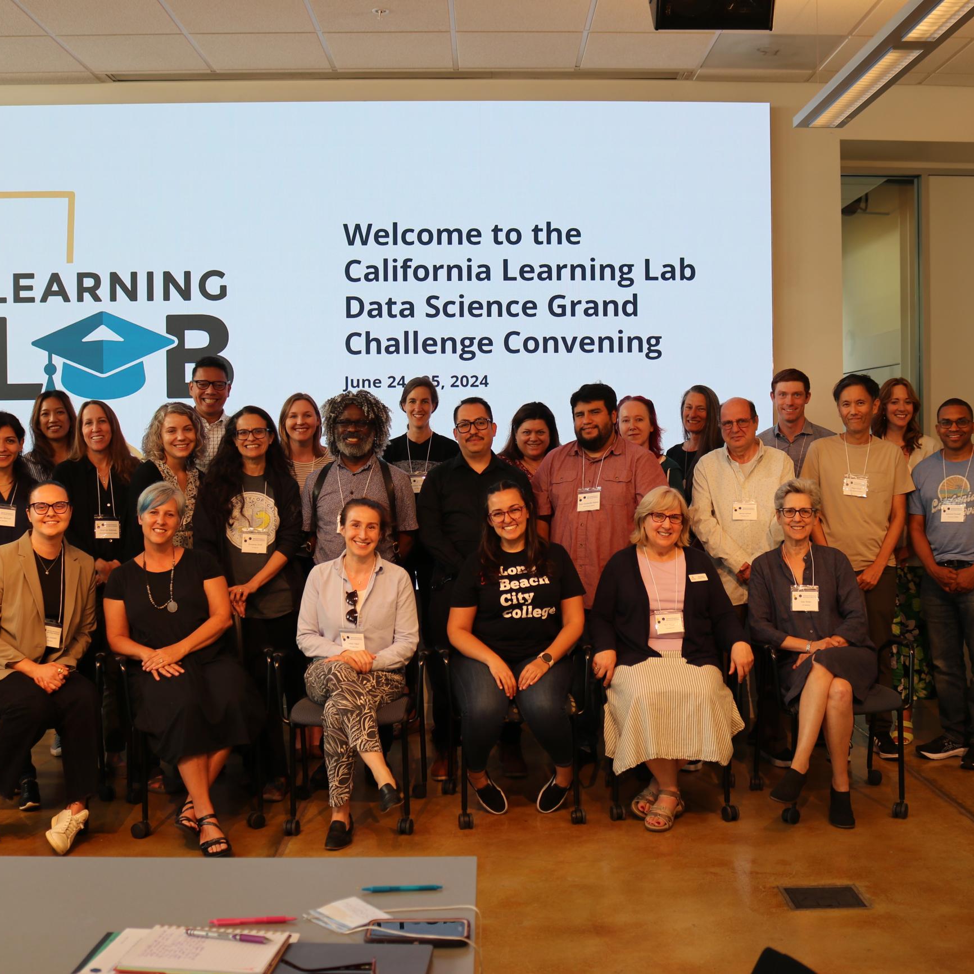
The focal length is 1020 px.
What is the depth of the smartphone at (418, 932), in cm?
171.1
